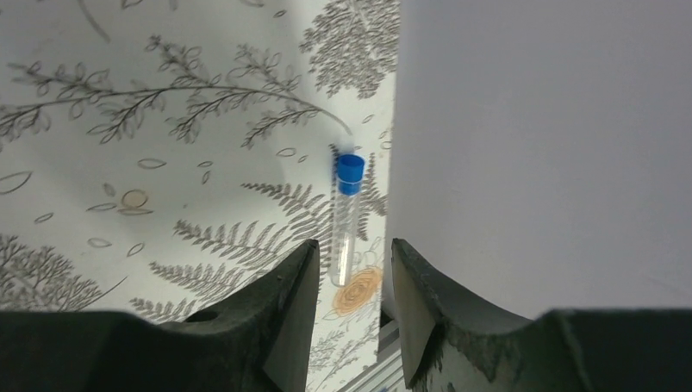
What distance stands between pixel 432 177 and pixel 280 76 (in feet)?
0.365

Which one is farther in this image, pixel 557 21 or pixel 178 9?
pixel 557 21

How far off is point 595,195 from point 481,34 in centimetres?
8.2

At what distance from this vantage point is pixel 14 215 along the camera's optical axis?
0.110 meters

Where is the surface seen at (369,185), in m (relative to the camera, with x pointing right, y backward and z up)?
(0.013, -0.202, 0.006)

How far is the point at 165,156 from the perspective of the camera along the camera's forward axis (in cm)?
12.7

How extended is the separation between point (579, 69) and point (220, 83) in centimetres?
12.8

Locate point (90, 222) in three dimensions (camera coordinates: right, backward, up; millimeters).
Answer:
(-84, -123, -9)

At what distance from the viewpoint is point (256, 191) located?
158 mm

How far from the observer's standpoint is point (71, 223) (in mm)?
120

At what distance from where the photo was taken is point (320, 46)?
141mm

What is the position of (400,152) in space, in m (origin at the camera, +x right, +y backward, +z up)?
(0.032, -0.219, 0.026)

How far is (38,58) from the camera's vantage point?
95 millimetres

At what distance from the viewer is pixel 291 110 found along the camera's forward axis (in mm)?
148

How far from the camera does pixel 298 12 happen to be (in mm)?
129

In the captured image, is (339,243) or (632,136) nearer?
(632,136)

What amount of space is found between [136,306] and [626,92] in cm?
20.0

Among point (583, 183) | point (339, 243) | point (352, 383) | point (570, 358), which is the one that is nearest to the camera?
point (570, 358)

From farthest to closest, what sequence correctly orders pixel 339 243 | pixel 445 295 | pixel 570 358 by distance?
1. pixel 339 243
2. pixel 445 295
3. pixel 570 358

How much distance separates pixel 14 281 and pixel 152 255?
0.130 ft

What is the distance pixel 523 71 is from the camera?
14.8cm

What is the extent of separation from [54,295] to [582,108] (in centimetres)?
20.1

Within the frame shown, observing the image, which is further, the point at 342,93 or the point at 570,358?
the point at 342,93
